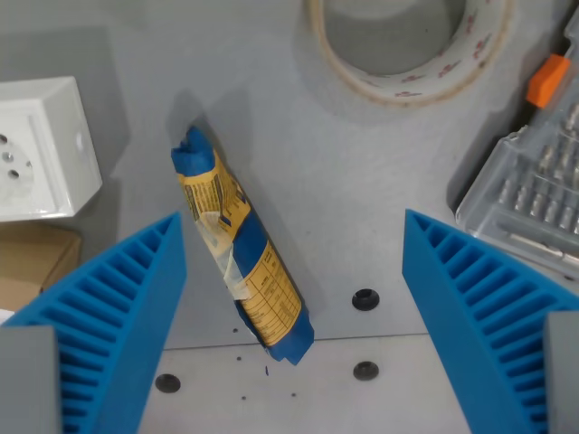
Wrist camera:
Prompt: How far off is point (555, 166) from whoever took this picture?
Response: It's roughly 30.0 centimetres from the lens.

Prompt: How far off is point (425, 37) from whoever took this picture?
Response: It's roughly 28.6 centimetres from the lens.

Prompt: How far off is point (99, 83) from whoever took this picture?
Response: It's roughly 29.2 centimetres from the lens.

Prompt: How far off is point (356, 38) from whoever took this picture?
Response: It's roughly 28.6 centimetres from the lens.

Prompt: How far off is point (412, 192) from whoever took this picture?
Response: It's roughly 32.5 centimetres from the lens.

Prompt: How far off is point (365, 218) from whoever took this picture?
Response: It's roughly 33.2 centimetres from the lens.

